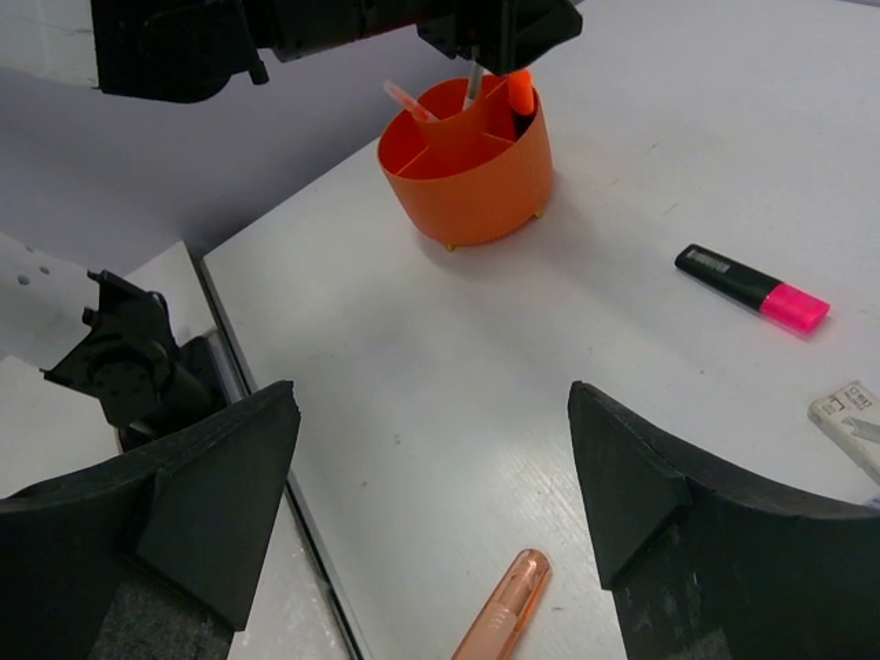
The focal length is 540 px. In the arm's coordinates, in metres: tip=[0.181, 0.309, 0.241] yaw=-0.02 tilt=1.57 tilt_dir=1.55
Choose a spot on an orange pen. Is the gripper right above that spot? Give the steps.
Orange pen: at (499, 624)
Going straight down, the gripper lands at: (573, 593)
Gap right in the image ≈ -0.042 m
Gap up in the image ≈ -0.016 m
Image right, in the arm's axes = (cos(yaw), sin(yaw)) = (cos(-0.02), sin(-0.02)) = (1.000, -0.020)
Image up, in the arm's axes = (-sin(yaw), cos(yaw)) = (0.020, 1.000)
Move = gap right · image right + gap up · image up = -0.042 · (1.000, -0.020) + (-0.016) · (0.020, 1.000) = (-0.042, -0.015) m
Target = tip + move = (0.181, 0.309) + (-0.042, -0.015) = (0.139, 0.294) m
Length of the move = √((-0.042)² + (-0.015)²) = 0.045 m
Lined up (within 0.02 m)? 0.045 ≥ 0.02, so no
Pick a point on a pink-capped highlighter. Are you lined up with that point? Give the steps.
Pink-capped highlighter: at (792, 308)
Going straight down, the gripper lands at: (573, 593)
Gap right in the image ≈ 0.168 m
Gap up in the image ≈ 0.154 m
Image right, in the arm's axes = (cos(yaw), sin(yaw)) = (cos(-0.02), sin(-0.02)) = (1.000, -0.020)
Image up, in the arm's axes = (-sin(yaw), cos(yaw)) = (0.020, 1.000)
Move = gap right · image right + gap up · image up = 0.168 · (1.000, -0.020) + 0.154 · (0.020, 1.000) = (0.171, 0.151) m
Target = tip + move = (0.181, 0.309) + (0.171, 0.151) = (0.352, 0.460) m
Length of the move = √(0.171² + 0.151²) = 0.228 m
Lined up (within 0.02 m)? 0.228 ≥ 0.02, so no
